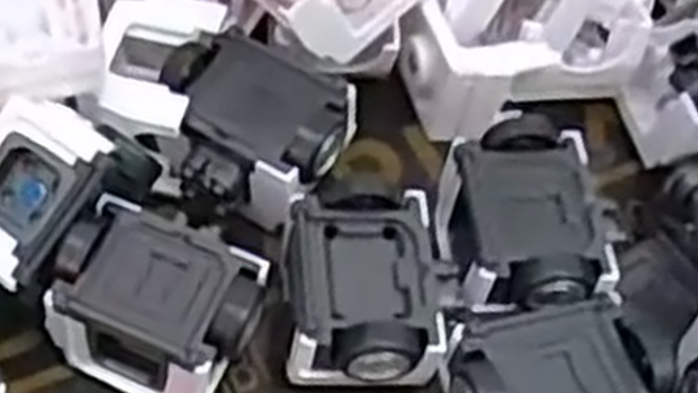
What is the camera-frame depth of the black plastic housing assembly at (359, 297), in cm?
38.4
